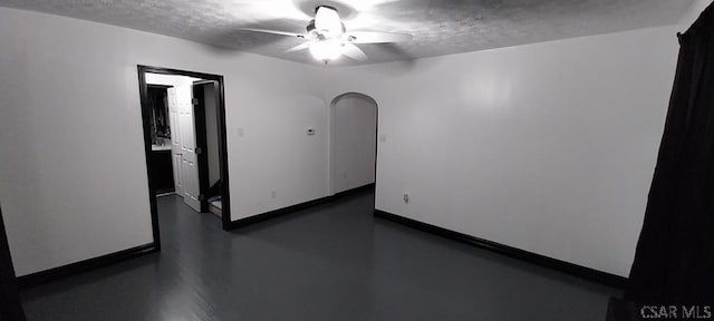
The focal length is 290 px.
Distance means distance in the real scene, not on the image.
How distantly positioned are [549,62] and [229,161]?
3886 mm

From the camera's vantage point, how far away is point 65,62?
2.56m

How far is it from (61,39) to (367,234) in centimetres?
370

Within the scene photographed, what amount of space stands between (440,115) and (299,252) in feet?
8.02

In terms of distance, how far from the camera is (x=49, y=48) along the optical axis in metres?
2.49

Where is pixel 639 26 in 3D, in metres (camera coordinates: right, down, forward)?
(2.37, -1.12, 2.39)

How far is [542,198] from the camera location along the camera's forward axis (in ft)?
10.1

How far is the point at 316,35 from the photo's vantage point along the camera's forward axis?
2094mm

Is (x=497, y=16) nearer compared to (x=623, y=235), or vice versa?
(x=497, y=16)

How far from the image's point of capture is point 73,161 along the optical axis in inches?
105

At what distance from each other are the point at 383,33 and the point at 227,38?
1.94 meters

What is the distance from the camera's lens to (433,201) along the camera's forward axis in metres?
3.92

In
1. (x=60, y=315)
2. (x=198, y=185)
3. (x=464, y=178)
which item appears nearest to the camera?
(x=60, y=315)

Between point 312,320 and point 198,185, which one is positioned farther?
point 198,185

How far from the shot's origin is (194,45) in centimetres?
331

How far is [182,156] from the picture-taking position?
15.9 feet

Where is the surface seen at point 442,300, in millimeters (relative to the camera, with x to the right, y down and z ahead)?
(747, 1226, 2504)

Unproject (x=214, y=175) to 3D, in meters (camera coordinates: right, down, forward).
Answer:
(-2.29, 0.24, 4.61)

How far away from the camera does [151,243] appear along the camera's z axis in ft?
10.6

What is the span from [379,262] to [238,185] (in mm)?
2189

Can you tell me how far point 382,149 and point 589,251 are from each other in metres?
2.70

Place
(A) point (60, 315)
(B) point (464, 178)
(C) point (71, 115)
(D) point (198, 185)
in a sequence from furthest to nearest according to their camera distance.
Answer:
(D) point (198, 185) > (B) point (464, 178) > (C) point (71, 115) > (A) point (60, 315)
